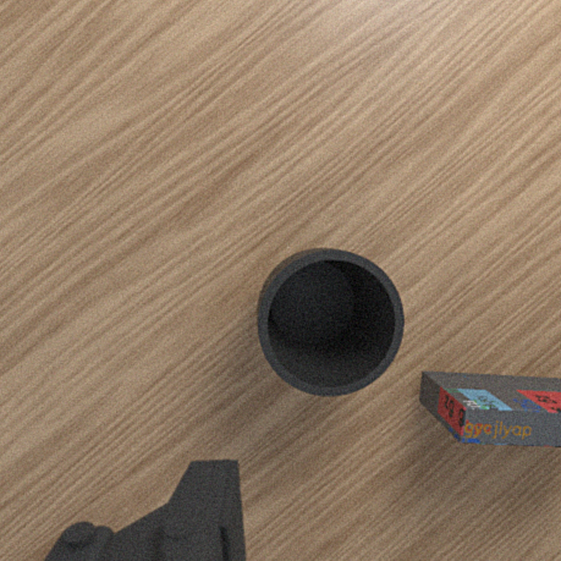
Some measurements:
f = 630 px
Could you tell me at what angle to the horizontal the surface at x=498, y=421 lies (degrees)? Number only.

0

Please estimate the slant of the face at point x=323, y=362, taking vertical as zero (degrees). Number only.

6

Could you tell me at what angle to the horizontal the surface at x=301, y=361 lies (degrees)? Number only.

85

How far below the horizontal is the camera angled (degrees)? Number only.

82

